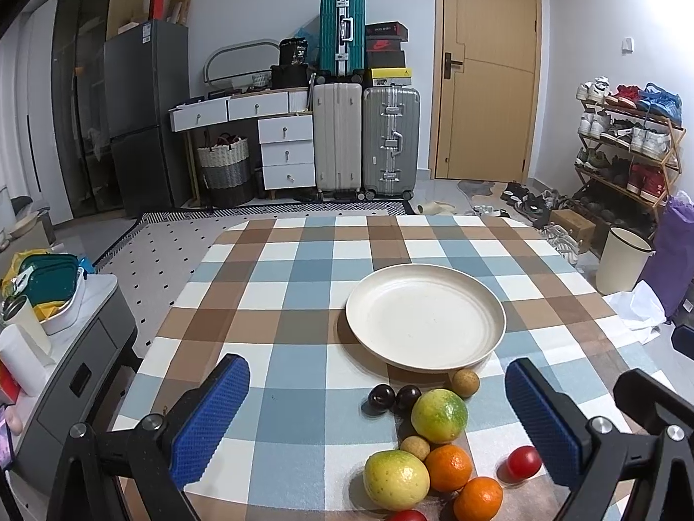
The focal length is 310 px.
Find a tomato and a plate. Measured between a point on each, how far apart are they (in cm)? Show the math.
Tomato: pixel (524, 461), depth ≈ 19.6 cm
Plate: pixel (422, 317), depth ≈ 38.8 cm
Gap across the image ≈ 11.7 cm
Depth gap = 38.8 − 19.6 = 19.2 cm
Straight-line distance = √(gap across the image² + depth gap²) = √(11.7² + 19.2²) = 22.5 cm
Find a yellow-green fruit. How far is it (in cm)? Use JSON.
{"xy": [394, 477], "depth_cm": 17.8}
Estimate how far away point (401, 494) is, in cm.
17.0
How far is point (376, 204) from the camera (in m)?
1.900
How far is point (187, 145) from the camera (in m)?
1.722
